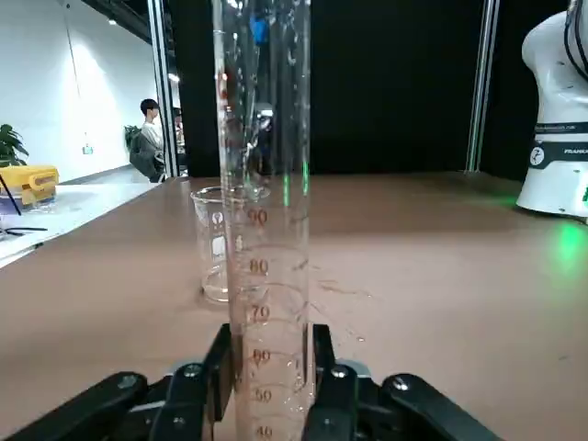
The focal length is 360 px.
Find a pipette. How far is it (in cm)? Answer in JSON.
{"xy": [262, 54], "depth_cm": 8.9}
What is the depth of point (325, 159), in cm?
135.4
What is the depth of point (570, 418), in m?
0.238
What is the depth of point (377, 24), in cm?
123.4
